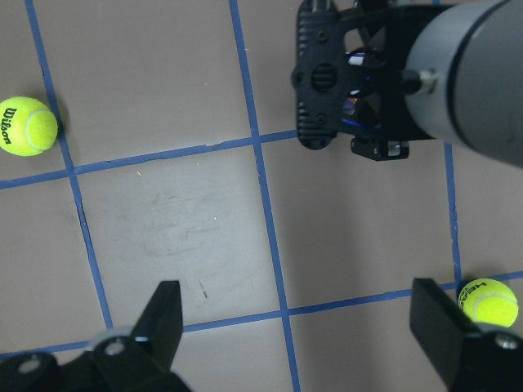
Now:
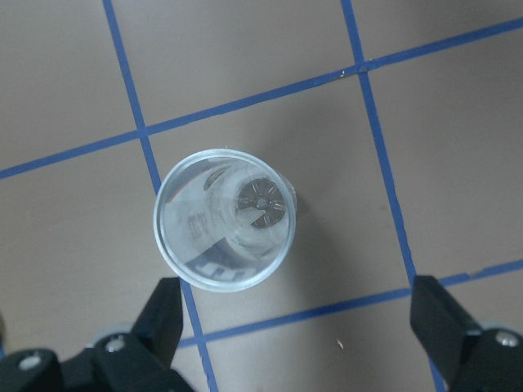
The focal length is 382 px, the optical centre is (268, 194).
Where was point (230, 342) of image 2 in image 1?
[282, 143]
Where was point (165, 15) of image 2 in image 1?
out of view
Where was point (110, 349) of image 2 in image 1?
on the gripper
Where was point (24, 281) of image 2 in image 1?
[93, 73]
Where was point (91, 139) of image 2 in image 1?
out of view
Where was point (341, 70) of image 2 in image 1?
out of view
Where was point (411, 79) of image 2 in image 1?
out of view
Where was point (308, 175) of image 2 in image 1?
out of view
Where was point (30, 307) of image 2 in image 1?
[97, 99]
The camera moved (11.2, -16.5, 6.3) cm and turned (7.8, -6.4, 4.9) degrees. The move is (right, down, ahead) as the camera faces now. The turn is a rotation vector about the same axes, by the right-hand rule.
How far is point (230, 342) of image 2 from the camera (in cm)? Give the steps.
In image 1: (282, 143)
Lens distortion: small
Corrected for the turn = (282, 143) rotated by (-7.8, 6.4, -4.9) degrees = (323, 192)
Shift in y = 192 - 342 = -150 px
Pixels from centre = 192 - 194 = -2 px
Depth = (focal length * move down - pixels from centre * move ahead) / shift = (382 * (-16.5) - (-2) * 6.3) / (-150) = (-6303 - (-12.6)) / (-150) = -6290.4 / (-150) = 41.9 cm
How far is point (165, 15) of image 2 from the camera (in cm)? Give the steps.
In image 1: out of view, so can't triangulate
Depth by eye ≈ 41.2 cm
